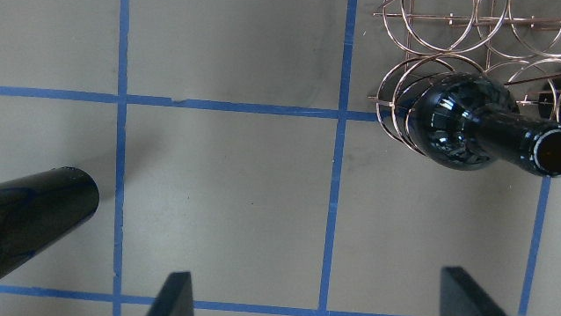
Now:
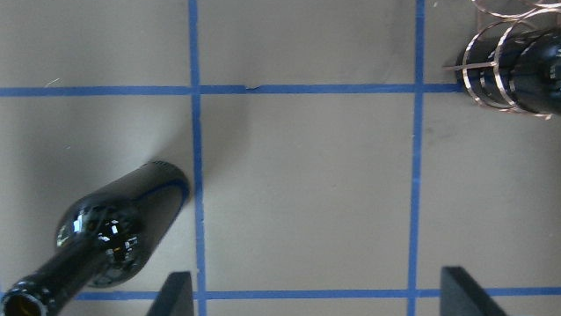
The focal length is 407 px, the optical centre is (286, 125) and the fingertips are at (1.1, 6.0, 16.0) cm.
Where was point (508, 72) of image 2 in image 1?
[403, 114]
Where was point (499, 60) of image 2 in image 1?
[397, 101]
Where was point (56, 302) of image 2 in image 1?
out of view
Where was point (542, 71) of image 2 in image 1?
[422, 118]
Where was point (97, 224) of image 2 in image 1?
out of view
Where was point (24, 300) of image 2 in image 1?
out of view
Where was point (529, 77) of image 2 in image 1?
[415, 122]
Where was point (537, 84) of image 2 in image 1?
[420, 129]
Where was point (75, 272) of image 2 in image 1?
out of view
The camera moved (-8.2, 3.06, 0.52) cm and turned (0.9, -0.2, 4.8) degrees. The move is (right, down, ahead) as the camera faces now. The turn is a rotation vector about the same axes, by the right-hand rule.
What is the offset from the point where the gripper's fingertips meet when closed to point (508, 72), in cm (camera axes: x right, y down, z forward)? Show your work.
In image 1: (403, 114)
Lens distortion: small
Without the rotation = (403, 114) rotated by (-0.9, 0.2, -4.8) degrees = (403, 111)
Shift in x = 403 − 508 = -105 px
Pixels from centre = 403 − 286 = 117 px
Depth = (focal length × move right − pixels from centre × move ahead) / shift = (407 × (-8.2) − 117 × 0.52) / (-105) = (-3337.4 − 60.84) / (-105) = -3398.24 / (-105) = 32.4 cm
Right of the camera = (x − centre x) × depth / focal length = (508 − 286) × 32.4 / 407 = 17.7 cm
Down from the camera = (y − centre y) × depth / focal length = (72 − 125) × 32.4 / 407 = -4.2 cm
From the fingertips = (right, down, depth) − fingertips = (17.7, -4.2, 32.4) − (1.1, 6.0, 16.0) = (16.6, -10.2, 16.4) cm
Between the fingers? no
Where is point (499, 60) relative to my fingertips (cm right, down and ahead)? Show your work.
In image 1: (397, 101)
Lens distortion: small
Without the rotation = (397, 101) rotated by (-0.9, 0.2, -4.8) degrees = (396, 98)
Shift in x = 396 − 499 = -103 px
Pixels from centre = 396 − 286 = 110 px
Depth = (focal length × move right − pixels from centre × move ahead) / shift = (407 × (-8.2) − 110 × 0.52) / (-103) = (-3337.4 − 57.2) / (-103) = -3394.6 / (-103) = 33.0 cm
Right of the camera = (x − centre x) × depth / focal length = (499 − 286) × 33.0 / 407 = 17.3 cm
Down from the camera = (y − centre y) × depth / focal length = (60 − 125) × 33.0 / 407 = -5.3 cm
From the fingertips = (right, down, depth) − fingertips = (17.3, -5.3, 33.0) − (1.1, 6.0, 16.0) = (16.2, -11.3, 17.0) cm
Between the fingers? no
